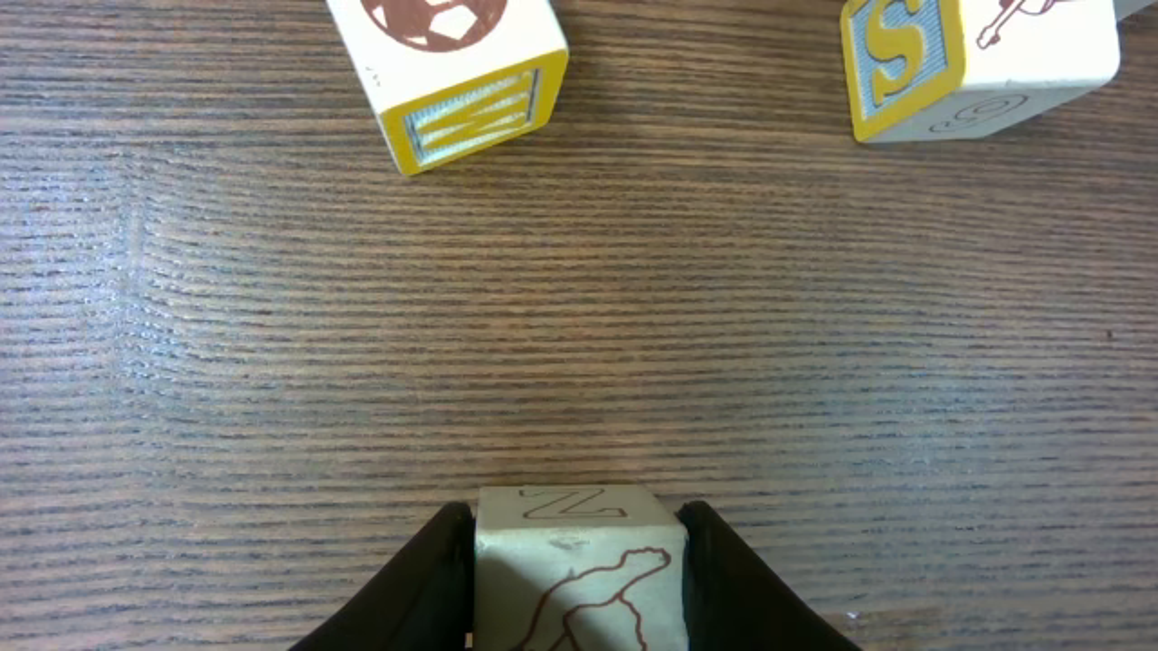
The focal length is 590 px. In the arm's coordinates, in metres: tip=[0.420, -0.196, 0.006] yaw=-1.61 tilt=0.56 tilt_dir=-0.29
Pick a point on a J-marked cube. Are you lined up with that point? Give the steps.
J-marked cube: pixel (576, 543)
Where the gripper would land: (574, 534)
Error right in the picture: about -0.002 m
Error up in the picture: about 0.002 m
Picture right, in the arm's axes = (cos(yaw), sin(yaw)) = (cos(-1.61), sin(-1.61)) = (-0.039, -0.999)
Picture up, in the arm's axes = (-sin(yaw), cos(yaw)) = (0.999, -0.039)
Move = error right * picture right + error up * picture up = -0.002 * (-0.039, -0.999) + 0.002 * (0.999, -0.039) = (0.002, 0.002) m
Target = tip + move = (0.420, -0.196) + (0.002, 0.002) = (0.422, -0.194) m
Length of the move = sqrt(0.002^2 + 0.002^2) = 0.003 m
Lined up (within 0.02 m)? 0.003 < 0.02, so yes
